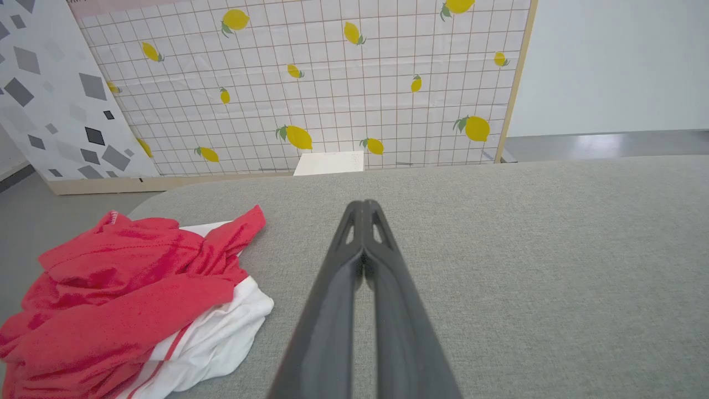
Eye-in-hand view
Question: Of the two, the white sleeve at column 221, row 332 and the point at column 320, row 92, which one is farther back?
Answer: the point at column 320, row 92

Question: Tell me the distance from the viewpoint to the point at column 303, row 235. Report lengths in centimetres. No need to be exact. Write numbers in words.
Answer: thirty-one centimetres

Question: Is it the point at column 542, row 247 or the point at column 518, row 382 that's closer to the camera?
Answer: the point at column 518, row 382

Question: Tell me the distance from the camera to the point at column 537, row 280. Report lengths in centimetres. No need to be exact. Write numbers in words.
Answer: twenty-four centimetres

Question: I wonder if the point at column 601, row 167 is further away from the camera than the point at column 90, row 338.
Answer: yes

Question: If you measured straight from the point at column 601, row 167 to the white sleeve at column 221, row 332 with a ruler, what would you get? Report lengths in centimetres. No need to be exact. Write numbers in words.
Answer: fifty-three centimetres

